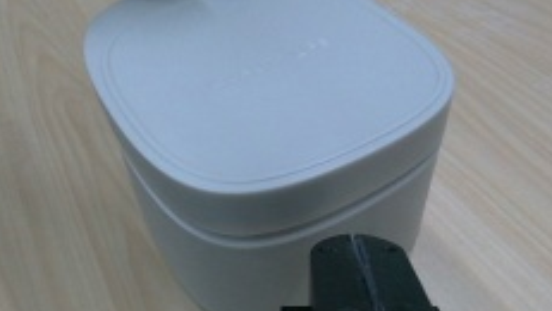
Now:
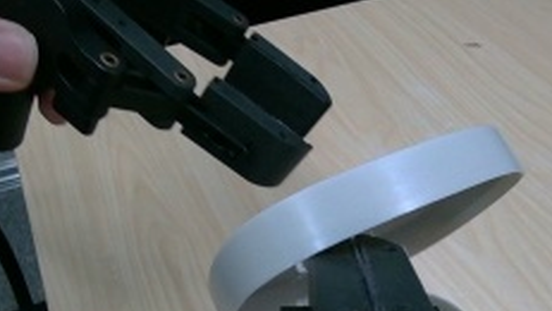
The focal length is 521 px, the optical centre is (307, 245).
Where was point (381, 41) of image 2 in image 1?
out of view
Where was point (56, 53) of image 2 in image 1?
out of view
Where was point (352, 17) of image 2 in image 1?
out of view
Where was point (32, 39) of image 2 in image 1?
out of view
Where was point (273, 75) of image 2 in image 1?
out of view
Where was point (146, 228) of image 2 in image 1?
[51, 93]
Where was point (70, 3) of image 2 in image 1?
out of view
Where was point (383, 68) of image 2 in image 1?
out of view
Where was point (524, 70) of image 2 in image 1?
out of view
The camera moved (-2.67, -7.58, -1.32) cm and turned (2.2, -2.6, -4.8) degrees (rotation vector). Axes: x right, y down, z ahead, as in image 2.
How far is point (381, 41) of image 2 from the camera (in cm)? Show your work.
Match in image 1: out of view, so can't triangulate
Depth by eye: about 45.3 cm
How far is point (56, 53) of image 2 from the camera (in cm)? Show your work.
Match in image 1: out of view, so can't triangulate
Depth by eye: about 15.0 cm
